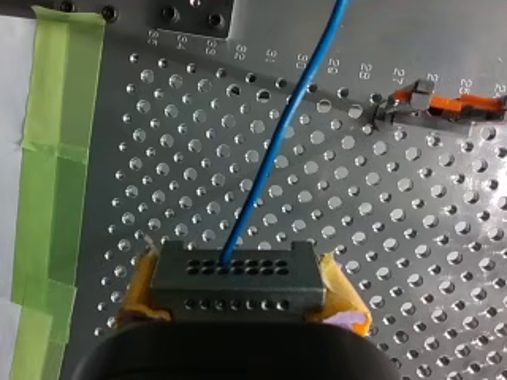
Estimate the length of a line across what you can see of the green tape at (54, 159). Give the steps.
Actual span ≈ 4.9 cm
Opposite edges: (19, 192), (83, 198)
Span in the image = √((83 − 19)² + (198 − 192)²) = 64 px
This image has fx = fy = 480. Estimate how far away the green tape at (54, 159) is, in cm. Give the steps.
Depth = focal length × actual span / span in the image = 480 × 4.9 / 64 = 36.8 cm
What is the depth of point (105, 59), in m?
0.326
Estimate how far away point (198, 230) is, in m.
0.334
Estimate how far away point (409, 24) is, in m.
0.291
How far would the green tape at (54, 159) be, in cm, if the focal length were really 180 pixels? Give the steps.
Depth = focal length × actual span / span in the image = 180 × 4.9 / 64 = 13.8 cm
